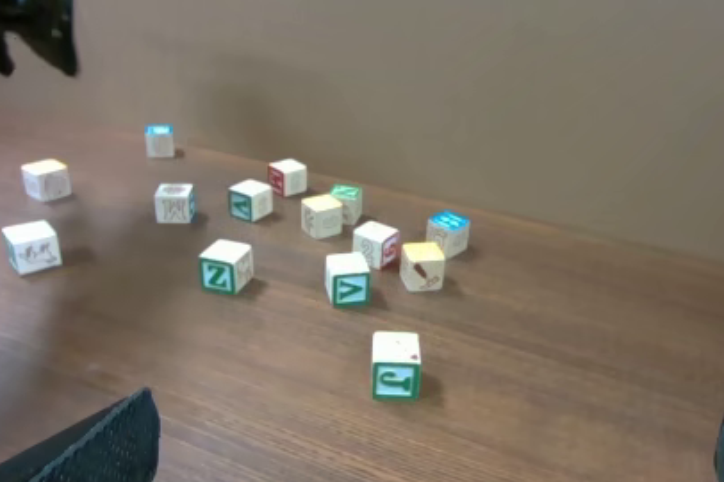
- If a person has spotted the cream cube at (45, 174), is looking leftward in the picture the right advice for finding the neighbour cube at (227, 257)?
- No.
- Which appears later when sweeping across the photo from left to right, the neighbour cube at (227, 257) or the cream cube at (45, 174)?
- The neighbour cube.
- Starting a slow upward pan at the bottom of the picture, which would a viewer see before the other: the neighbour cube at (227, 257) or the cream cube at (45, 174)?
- The neighbour cube.
